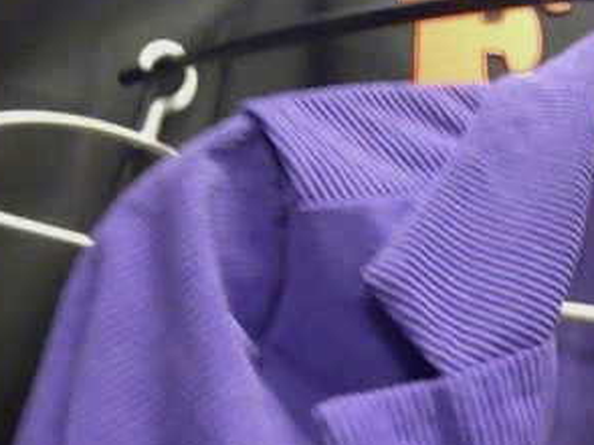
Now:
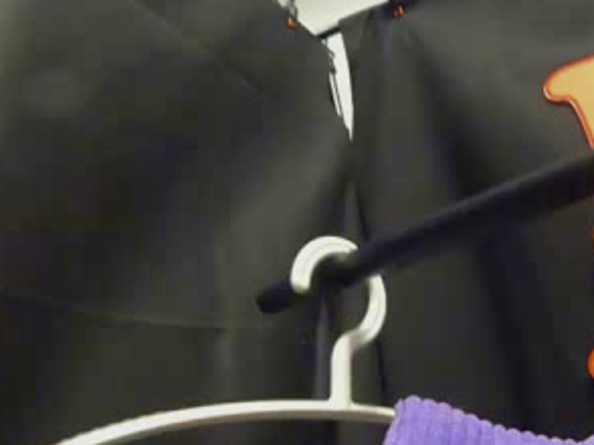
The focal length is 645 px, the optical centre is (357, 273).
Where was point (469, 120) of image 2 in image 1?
[335, 1]
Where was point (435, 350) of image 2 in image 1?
hidden
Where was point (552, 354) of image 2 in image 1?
hidden
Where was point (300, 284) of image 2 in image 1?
[144, 66]
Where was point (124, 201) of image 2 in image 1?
[44, 7]
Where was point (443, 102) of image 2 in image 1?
out of view
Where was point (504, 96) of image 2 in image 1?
out of view
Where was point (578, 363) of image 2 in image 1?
hidden
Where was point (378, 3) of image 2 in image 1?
out of view
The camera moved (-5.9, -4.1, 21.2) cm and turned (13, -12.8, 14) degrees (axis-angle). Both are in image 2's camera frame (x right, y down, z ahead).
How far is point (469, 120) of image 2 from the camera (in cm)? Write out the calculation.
In image 1: (335, 1)
Lens distortion: too large to triangulate
Depth by eye ≈ 79.4 cm
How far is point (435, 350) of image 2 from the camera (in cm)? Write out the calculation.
In image 1: hidden, so can't triangulate
Depth by eye ≈ 74.0 cm
